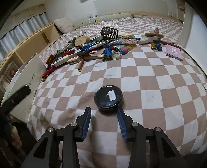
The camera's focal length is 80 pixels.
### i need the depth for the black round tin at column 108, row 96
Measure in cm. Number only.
12.7

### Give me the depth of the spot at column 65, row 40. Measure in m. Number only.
0.624

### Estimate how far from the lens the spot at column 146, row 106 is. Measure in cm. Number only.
11.5

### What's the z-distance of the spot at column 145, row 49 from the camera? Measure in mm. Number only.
221

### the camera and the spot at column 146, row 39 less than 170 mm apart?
no

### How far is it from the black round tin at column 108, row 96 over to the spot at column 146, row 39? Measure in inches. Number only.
11.1

